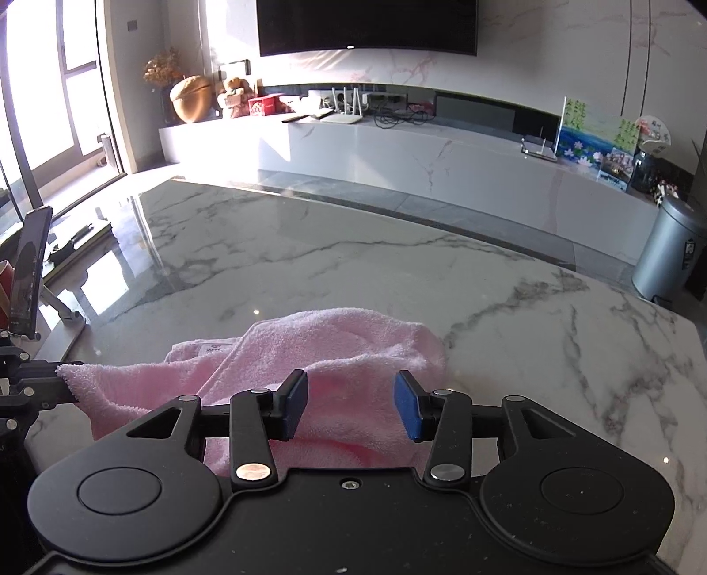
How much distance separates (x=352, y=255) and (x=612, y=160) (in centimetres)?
137.2

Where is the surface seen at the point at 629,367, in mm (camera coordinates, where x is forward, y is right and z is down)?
(272, 318, 81)

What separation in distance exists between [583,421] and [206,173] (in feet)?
7.362

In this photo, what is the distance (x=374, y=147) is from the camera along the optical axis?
143.0cm

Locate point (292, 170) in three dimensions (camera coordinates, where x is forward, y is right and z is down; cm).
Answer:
(172.5, -32.7, -70.1)

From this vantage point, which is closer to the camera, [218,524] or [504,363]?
[218,524]

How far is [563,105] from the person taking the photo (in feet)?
3.513

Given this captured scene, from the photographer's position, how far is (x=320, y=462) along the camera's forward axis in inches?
7.16

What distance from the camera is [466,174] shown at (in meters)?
1.301

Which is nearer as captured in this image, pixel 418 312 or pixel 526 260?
pixel 418 312

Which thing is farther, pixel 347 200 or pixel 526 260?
pixel 347 200

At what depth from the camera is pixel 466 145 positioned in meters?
1.225

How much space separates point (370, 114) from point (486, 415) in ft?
5.707

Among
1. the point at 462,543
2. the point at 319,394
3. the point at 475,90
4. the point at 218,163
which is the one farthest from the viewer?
the point at 218,163

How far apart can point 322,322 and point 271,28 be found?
74.43 inches

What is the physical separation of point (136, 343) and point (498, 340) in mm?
399

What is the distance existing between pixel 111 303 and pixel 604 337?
2.101 ft

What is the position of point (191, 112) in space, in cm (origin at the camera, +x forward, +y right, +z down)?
(181.7, -109.3, -126.5)

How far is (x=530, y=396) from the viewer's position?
10.41 inches

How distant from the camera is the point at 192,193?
2.056 feet

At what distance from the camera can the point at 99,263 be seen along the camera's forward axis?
452mm

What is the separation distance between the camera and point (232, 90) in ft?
5.657

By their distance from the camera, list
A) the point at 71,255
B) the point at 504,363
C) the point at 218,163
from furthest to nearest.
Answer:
the point at 218,163, the point at 71,255, the point at 504,363
